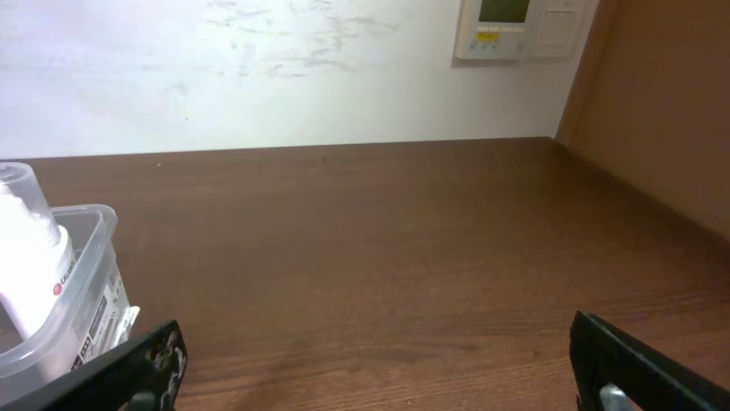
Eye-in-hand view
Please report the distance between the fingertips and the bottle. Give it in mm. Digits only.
210
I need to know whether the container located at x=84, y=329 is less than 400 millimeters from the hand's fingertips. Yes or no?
yes
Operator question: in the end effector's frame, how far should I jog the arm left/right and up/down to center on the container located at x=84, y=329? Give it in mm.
158 to the left and 80 down
